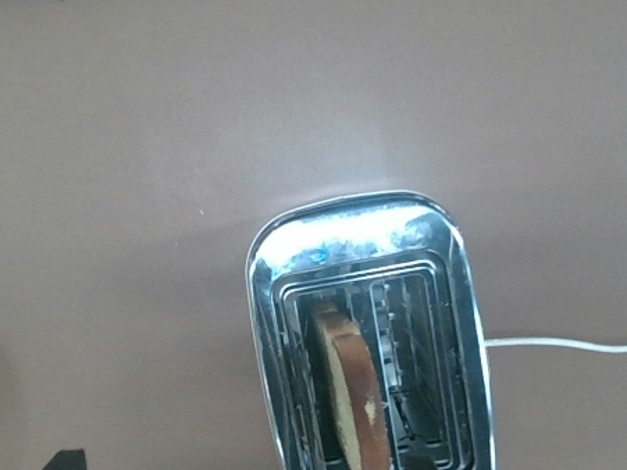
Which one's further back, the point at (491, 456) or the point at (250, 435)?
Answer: the point at (250, 435)
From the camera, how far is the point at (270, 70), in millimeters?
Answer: Close to 538 mm.
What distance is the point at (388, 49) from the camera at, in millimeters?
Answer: 539 mm or so.
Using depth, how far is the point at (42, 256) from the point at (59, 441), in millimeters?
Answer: About 201 mm.
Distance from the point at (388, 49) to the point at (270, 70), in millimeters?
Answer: ~117 mm
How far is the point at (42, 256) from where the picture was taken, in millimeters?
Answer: Estimated at 542 mm.
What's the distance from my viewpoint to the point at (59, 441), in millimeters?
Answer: Looks like 551 mm.
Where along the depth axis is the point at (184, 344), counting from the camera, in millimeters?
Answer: About 548 mm from the camera.
